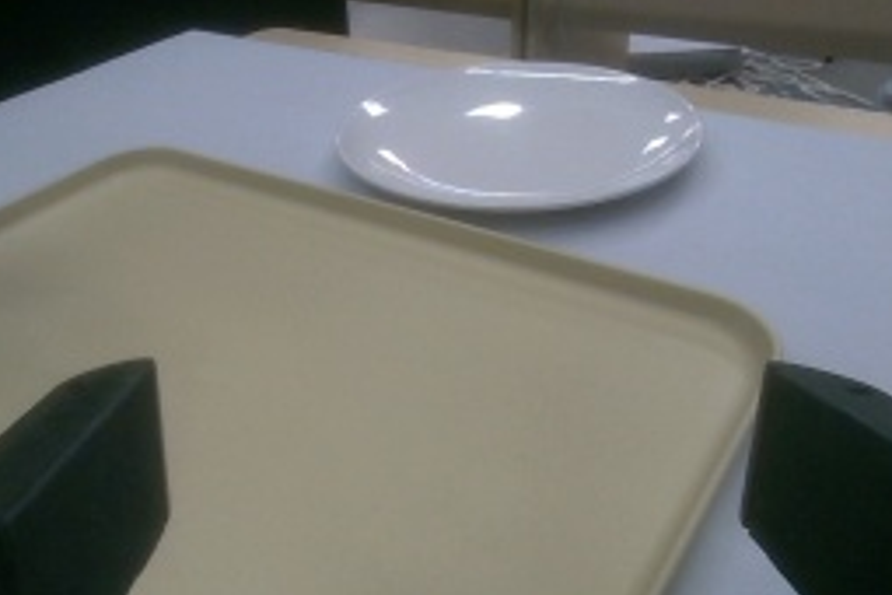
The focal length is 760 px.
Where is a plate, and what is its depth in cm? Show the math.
Position in the image: (519, 134)
Edge pixels: (337, 138), (701, 138)
Span in the image = 701 − 337 = 364 px
Actual span ≈ 20.5 cm
Depth = focal length × actual span ÷ span in the image = 760 × 20.5 ÷ 364 = 42.8 cm
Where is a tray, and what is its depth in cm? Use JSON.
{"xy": [309, 400], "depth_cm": 29.3}
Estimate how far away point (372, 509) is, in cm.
25.1
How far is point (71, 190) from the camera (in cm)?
44.1
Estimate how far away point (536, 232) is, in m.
0.377
